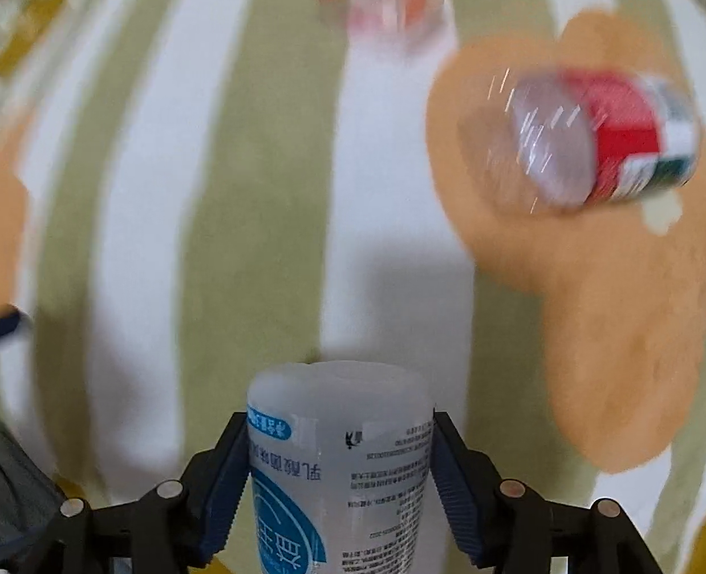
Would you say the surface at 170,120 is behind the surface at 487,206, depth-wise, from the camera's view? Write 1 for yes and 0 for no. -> 1
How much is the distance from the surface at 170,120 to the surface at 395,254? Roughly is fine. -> 11 cm
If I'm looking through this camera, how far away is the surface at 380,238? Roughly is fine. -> 11 cm
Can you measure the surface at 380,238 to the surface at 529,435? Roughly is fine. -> 8 cm
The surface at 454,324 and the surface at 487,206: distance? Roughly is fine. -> 4 cm
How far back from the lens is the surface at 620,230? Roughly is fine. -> 10 cm
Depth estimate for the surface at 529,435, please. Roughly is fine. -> 10 cm
